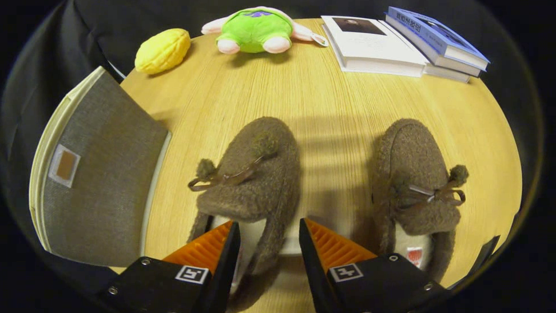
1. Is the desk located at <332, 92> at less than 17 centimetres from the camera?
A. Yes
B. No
B
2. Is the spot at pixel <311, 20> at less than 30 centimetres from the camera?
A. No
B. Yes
A
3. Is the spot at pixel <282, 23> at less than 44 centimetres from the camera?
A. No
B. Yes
B
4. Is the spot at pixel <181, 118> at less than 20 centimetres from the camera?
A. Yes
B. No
B
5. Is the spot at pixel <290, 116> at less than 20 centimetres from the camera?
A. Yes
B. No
B
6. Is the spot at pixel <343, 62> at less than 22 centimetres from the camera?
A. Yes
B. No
B
